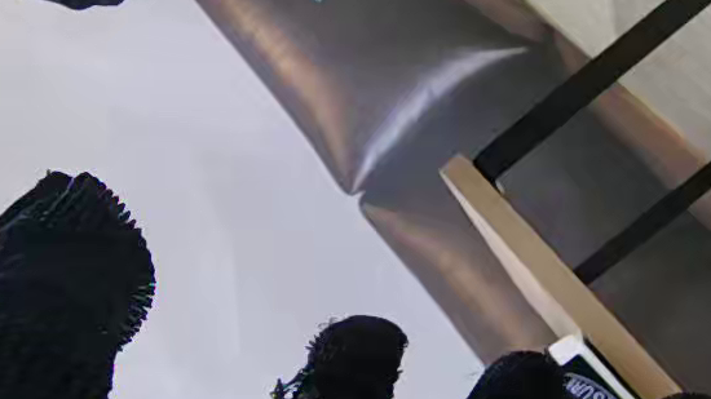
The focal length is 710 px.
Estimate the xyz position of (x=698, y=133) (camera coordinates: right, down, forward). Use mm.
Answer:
(226, -43, 459)

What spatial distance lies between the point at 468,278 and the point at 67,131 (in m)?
0.39

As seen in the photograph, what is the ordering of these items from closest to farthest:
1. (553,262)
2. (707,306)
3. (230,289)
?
1. (553,262)
2. (707,306)
3. (230,289)

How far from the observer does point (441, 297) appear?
525 millimetres

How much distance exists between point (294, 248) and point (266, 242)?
0.02 m

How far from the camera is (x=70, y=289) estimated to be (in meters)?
0.07

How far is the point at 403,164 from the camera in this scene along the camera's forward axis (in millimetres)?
570

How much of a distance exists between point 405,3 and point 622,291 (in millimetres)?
301

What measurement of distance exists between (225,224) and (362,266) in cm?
12.2

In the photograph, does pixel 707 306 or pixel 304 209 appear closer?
pixel 707 306

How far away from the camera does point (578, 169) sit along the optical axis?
523 millimetres

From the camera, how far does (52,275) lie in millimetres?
72

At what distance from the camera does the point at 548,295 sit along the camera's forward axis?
263 mm

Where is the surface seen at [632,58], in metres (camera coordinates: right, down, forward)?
(0.112, -0.056, 0.284)

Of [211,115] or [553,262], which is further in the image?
[211,115]

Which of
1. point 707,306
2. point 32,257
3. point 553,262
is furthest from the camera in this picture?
point 707,306

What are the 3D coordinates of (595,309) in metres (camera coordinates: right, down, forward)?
(0.086, 0.039, 0.249)

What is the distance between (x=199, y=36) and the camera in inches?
25.62

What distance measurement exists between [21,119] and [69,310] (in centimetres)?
67.9

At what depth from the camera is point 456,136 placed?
56.6cm

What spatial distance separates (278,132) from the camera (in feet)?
1.97

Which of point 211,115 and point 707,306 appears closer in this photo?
point 707,306

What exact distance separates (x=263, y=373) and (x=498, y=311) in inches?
7.19
